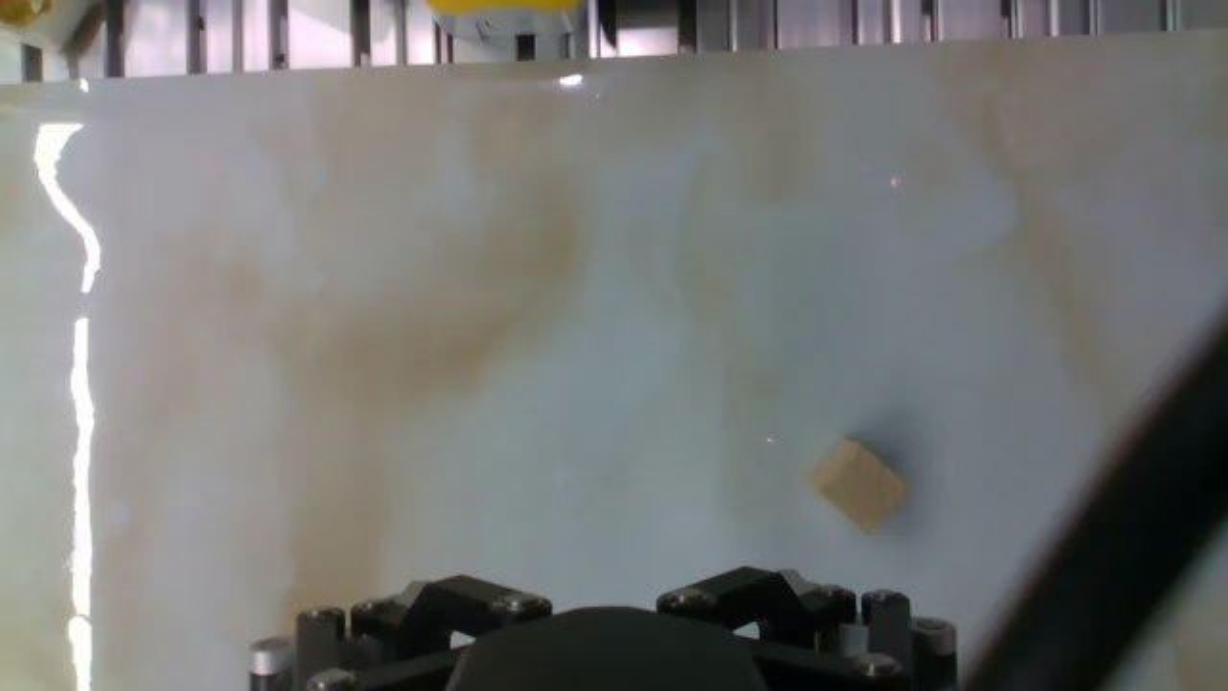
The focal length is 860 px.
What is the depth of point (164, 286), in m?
0.419
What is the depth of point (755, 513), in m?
0.425
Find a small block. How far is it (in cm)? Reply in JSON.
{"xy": [850, 478], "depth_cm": 40.2}
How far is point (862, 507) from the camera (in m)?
0.401
